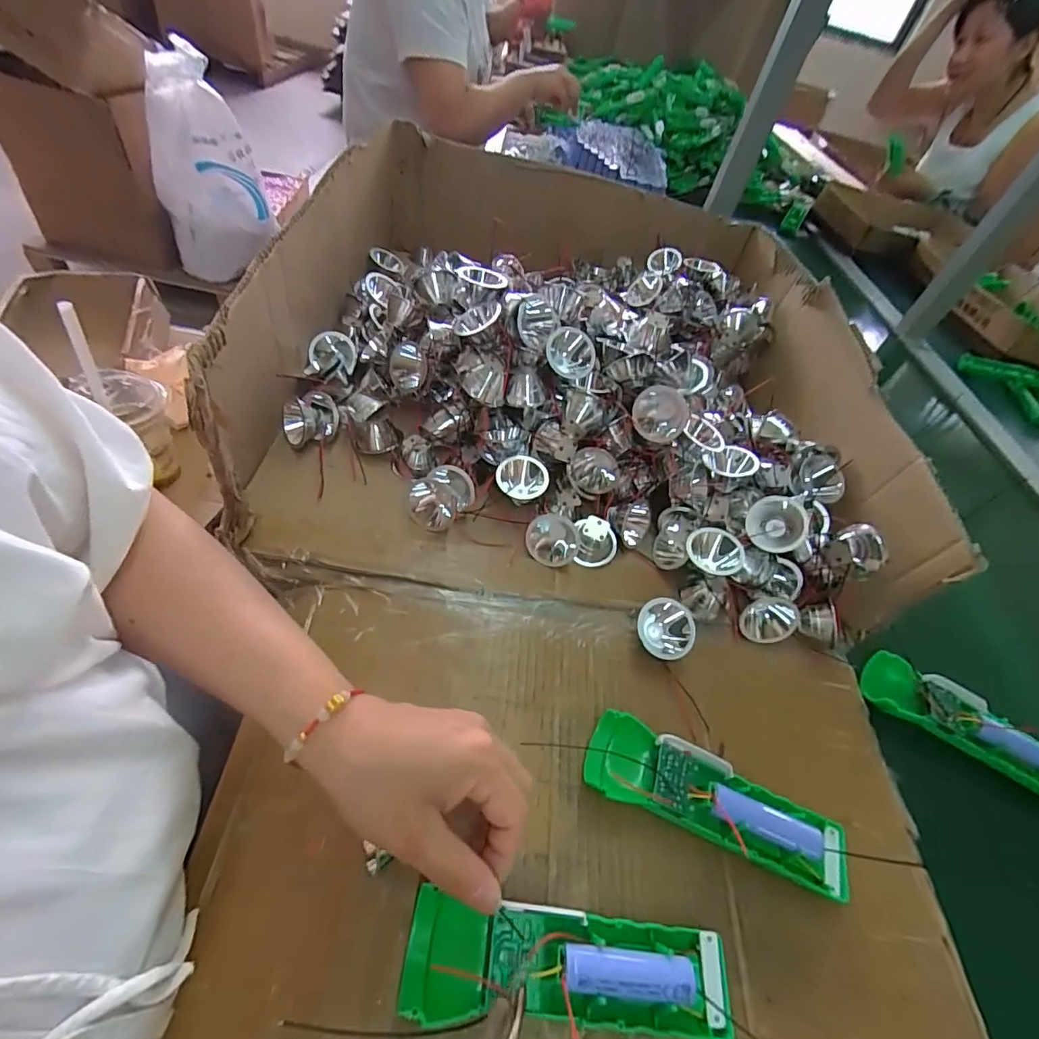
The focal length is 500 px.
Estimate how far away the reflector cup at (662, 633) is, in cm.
36.6
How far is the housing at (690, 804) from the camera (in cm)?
30.2
